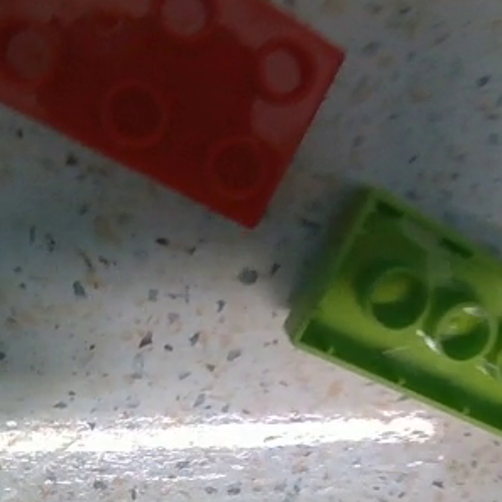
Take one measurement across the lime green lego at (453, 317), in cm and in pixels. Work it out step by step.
Real size ≈ 3.1 cm
Edges: (410, 391), (491, 254)
Size in pixels = √((491 - 410)² + (391 - 254)²) = 159 px
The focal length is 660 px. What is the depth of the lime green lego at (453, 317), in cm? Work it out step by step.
Distance = focal length · real size / size in pixels = 660 · 3.1 / 159 = 12.9 cm
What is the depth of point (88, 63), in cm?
9.2
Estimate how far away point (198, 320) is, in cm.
12.7
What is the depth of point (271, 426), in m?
0.138
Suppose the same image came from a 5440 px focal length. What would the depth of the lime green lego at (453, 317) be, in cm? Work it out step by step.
Distance = focal length · real size / size in pixels = 5440 · 3.1 / 159 = 106.1 cm
